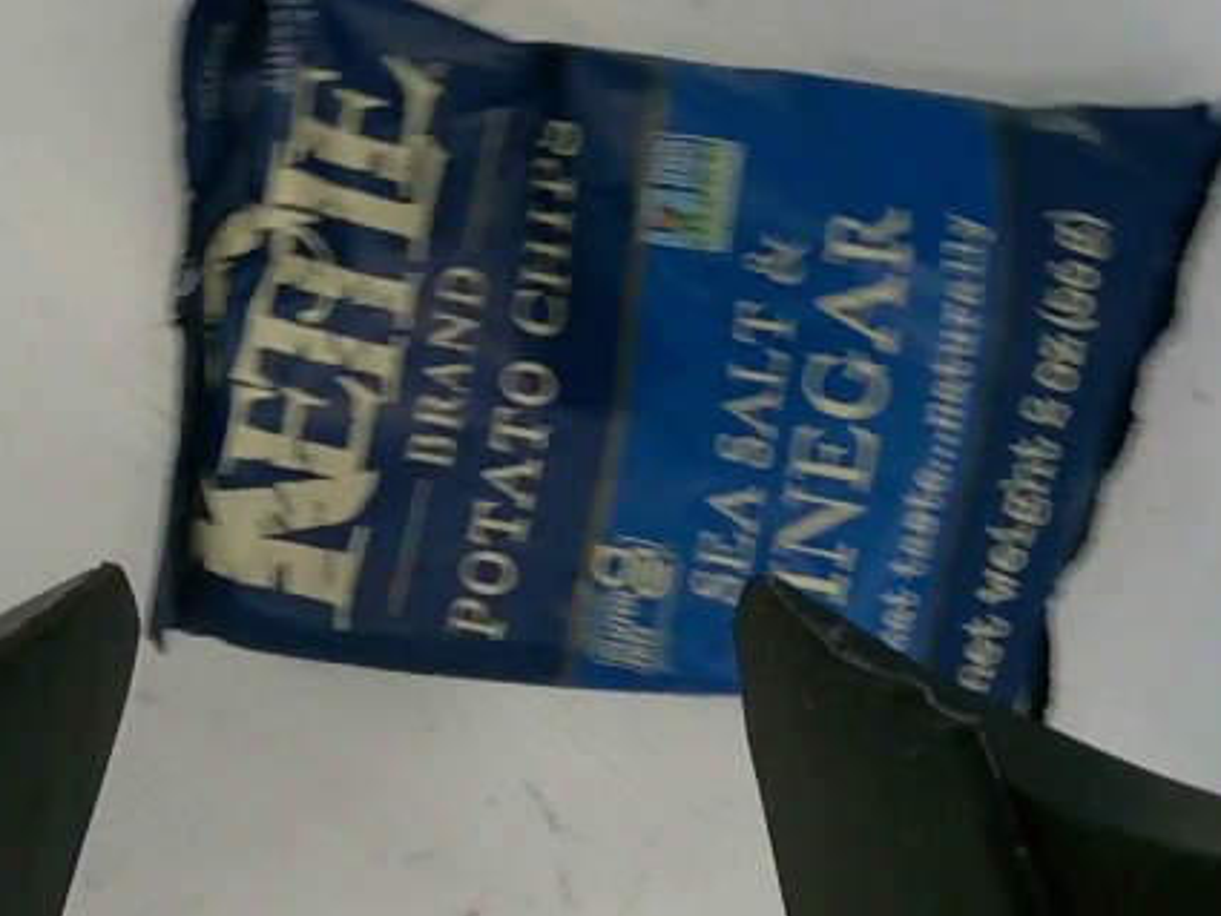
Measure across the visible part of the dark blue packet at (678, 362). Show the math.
Real span ≈ 18.7 cm
Edge pixels: (181, 281), (1123, 435)
Span in the image = √((1123 − 181)² + (435 − 281)²) = 955 px
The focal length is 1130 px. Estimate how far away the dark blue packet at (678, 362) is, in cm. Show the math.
Depth = focal length × real span ÷ span in the image = 1130 × 18.7 ÷ 955 = 22.1 cm
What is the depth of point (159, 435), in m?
0.261
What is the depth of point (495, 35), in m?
0.218
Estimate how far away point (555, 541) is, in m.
0.227
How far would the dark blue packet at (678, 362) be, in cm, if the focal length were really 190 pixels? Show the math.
Depth = focal length × real span ÷ span in the image = 190 × 18.7 ÷ 955 = 3.7 cm
